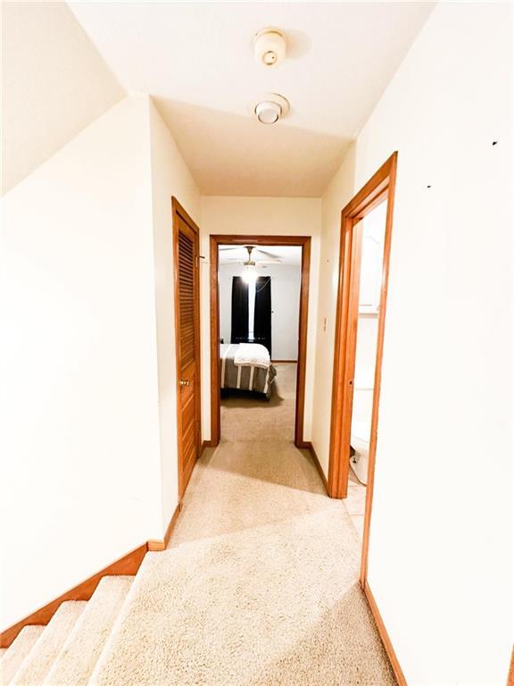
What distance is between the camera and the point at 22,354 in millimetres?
1437

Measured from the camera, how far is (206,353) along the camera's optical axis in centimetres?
270

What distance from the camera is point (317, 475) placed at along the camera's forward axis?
95.1 inches

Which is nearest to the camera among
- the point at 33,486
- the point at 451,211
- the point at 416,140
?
the point at 451,211

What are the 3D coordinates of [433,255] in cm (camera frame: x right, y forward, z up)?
(59, 95, 29)

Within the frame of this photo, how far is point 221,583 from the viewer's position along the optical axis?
1464 millimetres

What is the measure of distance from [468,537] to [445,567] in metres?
0.17

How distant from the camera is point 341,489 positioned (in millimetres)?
2113

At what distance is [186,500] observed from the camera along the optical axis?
2.07 meters

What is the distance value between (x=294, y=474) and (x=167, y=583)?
1.25 meters

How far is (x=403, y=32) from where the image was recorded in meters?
1.01

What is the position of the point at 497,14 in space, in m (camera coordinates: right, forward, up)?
(0.59, 0.70, 0.80)

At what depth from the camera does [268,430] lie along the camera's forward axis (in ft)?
10.9

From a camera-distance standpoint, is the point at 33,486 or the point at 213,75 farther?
the point at 33,486

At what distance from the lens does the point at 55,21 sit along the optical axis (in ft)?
3.14

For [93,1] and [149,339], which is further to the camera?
[149,339]

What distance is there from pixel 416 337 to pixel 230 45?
1.29 metres

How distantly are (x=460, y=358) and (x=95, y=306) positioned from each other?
1532mm

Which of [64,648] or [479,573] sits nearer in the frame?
[479,573]

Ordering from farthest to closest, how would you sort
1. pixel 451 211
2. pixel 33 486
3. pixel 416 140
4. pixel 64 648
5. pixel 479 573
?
1. pixel 33 486
2. pixel 64 648
3. pixel 416 140
4. pixel 451 211
5. pixel 479 573

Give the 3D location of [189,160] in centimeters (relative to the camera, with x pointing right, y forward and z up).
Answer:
(-46, 193, 124)

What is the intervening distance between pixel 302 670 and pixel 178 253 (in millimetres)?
2122

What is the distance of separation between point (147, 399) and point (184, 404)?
1.97 ft
